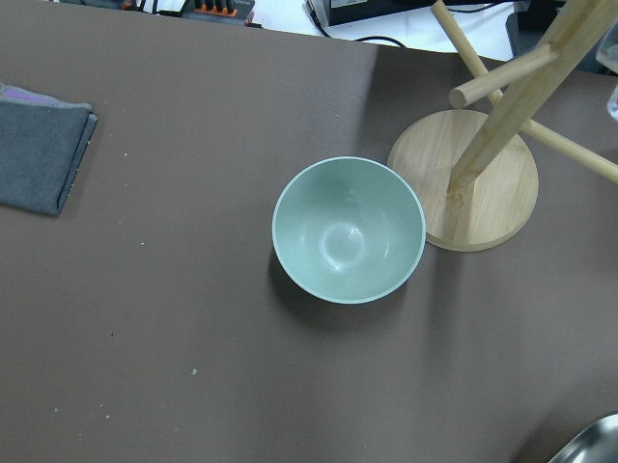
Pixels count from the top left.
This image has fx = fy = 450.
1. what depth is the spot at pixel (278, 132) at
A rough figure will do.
48 cm
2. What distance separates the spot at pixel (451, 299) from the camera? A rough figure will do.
43 cm
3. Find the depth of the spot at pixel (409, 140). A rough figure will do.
46 cm
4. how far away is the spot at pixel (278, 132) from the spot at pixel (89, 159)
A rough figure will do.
21 cm
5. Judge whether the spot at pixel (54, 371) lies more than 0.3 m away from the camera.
yes
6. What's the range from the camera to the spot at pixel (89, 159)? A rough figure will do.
48 cm
